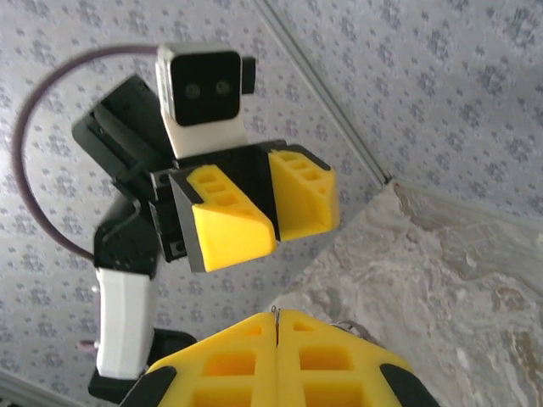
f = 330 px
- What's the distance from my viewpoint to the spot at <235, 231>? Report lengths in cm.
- 14.8cm from the camera.
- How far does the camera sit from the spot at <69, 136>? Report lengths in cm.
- 67.9cm from the camera.
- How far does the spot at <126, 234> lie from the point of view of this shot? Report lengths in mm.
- Close to 289mm.
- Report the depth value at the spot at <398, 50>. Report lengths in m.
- The depth is 0.543m.
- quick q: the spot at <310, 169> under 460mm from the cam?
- yes
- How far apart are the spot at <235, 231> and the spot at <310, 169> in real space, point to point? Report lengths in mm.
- roughly 62mm
